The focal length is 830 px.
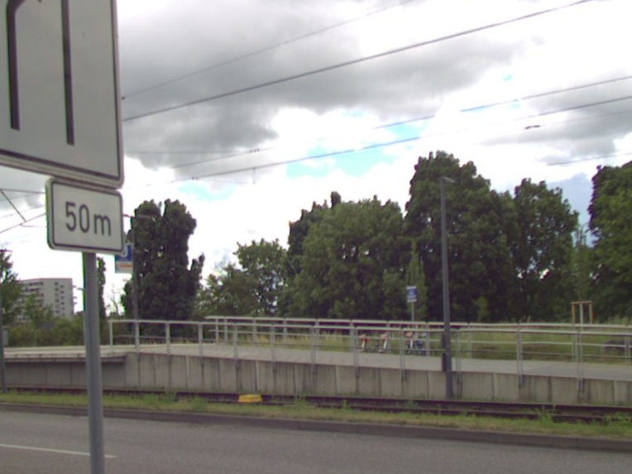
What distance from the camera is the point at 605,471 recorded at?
8.40m

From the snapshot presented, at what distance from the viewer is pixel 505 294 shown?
45.9 m

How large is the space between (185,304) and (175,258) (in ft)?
10.7

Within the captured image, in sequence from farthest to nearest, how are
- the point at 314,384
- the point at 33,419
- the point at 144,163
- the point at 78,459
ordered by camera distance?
the point at 314,384
the point at 33,419
the point at 78,459
the point at 144,163

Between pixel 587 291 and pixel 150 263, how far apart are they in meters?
30.9

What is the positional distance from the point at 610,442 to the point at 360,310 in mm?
36717

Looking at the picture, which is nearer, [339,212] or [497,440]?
[497,440]

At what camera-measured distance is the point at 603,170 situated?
46107 mm

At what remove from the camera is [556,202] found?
48874 mm

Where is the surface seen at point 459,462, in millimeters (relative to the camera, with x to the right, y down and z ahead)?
(1556, 2396, 8973)

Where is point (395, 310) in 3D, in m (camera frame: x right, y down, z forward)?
(4.26, 3.91, 45.12)

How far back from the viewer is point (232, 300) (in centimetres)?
4198

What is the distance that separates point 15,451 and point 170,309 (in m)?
47.1

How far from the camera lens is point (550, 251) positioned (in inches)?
1838

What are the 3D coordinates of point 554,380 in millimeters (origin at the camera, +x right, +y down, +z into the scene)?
(4807, 2850, 17035)

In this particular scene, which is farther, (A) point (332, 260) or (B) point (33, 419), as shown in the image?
(A) point (332, 260)

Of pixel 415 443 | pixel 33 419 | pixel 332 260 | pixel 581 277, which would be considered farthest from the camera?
pixel 332 260

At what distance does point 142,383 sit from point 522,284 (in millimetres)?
28657

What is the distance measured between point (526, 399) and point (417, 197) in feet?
96.1

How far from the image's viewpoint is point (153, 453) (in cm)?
995

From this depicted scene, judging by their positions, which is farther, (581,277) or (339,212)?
(339,212)

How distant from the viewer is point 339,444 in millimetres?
10626

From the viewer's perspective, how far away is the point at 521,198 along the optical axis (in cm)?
4713
